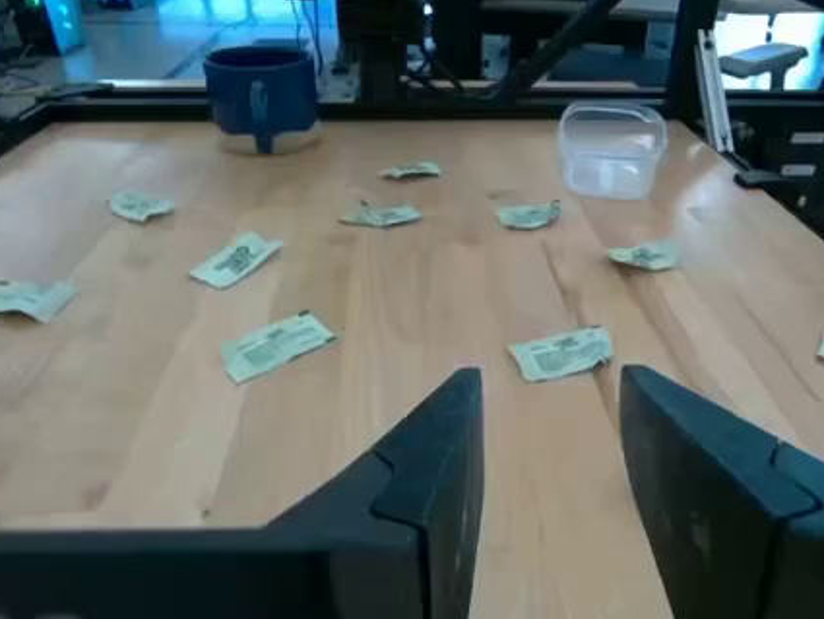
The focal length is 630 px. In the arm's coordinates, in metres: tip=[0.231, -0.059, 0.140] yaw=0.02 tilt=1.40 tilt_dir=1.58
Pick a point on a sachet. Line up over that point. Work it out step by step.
Sachet: pixel (557, 356)
Where the gripper would land: below the picture
Error right in the picture ≈ 0.036 m
Error up in the picture ≈ 0.207 m
Picture right, in the arm's axes = (cos(yaw), sin(yaw)) = (cos(0.02), sin(0.02)) = (1.000, 0.020)
Picture up, in the arm's axes = (-sin(yaw), cos(yaw)) = (-0.020, 1.000)
Move = error right × picture right + error up × picture up = 0.036 × (1.000, 0.020) + 0.207 × (-0.020, 1.000) = (0.032, 0.208) m
Target = tip + move = (0.231, -0.059) + (0.032, 0.208) = (0.263, 0.149) m
Distance to move = √(0.032² + 0.208²) = 0.210 m
Lined up already (within 0.02 m)? 0.210 ≥ 0.02, so no
